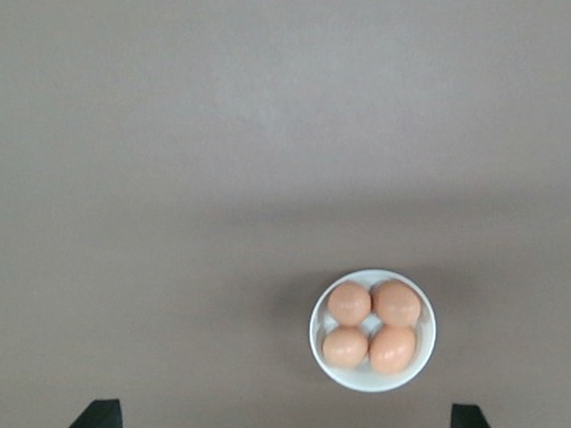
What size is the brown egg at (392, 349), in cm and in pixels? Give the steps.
Real size ≈ 4.4 cm
Opposite edges: (392, 326), (392, 372)
Apparent size = 372 - 326 = 46 px
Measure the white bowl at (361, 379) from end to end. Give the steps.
Real size ≈ 12.0 cm
Opposite edges: (310, 330), (434, 330)
Apparent size = 434 - 310 = 124 px
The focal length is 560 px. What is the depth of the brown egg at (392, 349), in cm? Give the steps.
Depth = focal length * real size / apparent size = 560 * 4.4 / 46 = 53.6 cm
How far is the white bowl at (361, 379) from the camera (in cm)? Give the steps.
Depth = focal length * real size / apparent size = 560 * 12.0 / 124 = 54.2 cm
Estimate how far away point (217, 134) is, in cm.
55.1
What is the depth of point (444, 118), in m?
0.549
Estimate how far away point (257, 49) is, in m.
0.540
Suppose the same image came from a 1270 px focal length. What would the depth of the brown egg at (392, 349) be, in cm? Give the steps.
Depth = focal length * real size / apparent size = 1270 * 4.4 / 46 = 121.5 cm
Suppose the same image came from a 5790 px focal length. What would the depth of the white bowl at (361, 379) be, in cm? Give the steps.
Depth = focal length * real size / apparent size = 5790 * 12.0 / 124 = 560.3 cm
